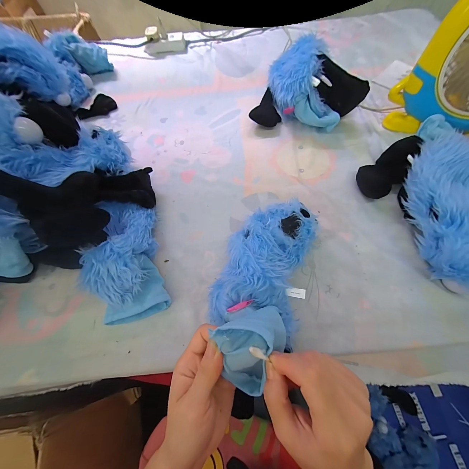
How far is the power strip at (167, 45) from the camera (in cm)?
63.3
